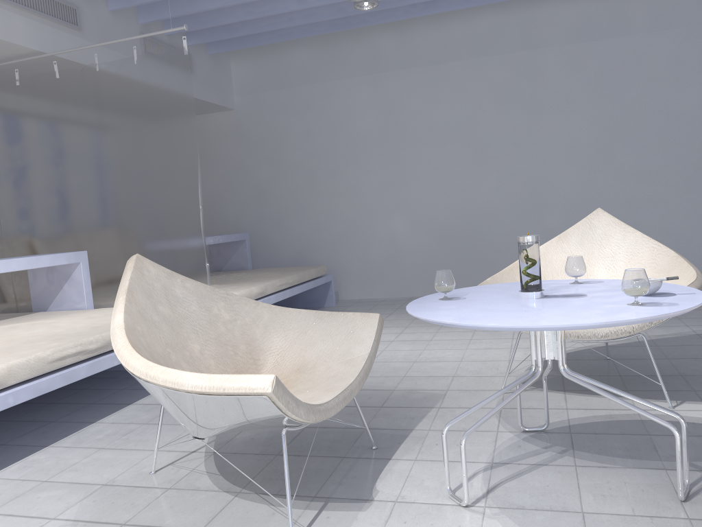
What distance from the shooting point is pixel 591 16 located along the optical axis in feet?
17.0

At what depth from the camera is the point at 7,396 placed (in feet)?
7.13

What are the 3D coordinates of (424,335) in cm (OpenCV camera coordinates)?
(48, 48, 399)

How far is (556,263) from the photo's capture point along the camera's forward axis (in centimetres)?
294

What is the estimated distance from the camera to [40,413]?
2.95 m

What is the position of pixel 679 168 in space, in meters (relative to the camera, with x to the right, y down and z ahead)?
(2.75, -0.80, 5.09)

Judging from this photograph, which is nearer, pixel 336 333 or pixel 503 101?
pixel 336 333

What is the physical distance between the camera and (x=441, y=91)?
559 cm

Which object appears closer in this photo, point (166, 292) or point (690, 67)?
point (166, 292)

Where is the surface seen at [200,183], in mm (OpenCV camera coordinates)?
(-878, -466, 3547)

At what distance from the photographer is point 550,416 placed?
232cm

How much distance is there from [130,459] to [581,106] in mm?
4617

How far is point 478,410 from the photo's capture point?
8.04 ft

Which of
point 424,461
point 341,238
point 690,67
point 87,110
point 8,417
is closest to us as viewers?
point 424,461

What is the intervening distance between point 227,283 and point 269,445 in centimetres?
241

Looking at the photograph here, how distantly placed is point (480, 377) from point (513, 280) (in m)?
0.49

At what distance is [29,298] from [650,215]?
15.9 ft

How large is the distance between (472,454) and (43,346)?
1760 millimetres

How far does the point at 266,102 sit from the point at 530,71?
8.33 ft

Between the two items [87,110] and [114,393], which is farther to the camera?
[87,110]

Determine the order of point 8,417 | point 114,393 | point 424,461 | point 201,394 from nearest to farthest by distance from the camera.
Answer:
point 201,394 → point 424,461 → point 8,417 → point 114,393

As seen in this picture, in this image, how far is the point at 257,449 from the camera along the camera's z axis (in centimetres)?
223

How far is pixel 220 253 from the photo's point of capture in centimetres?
588
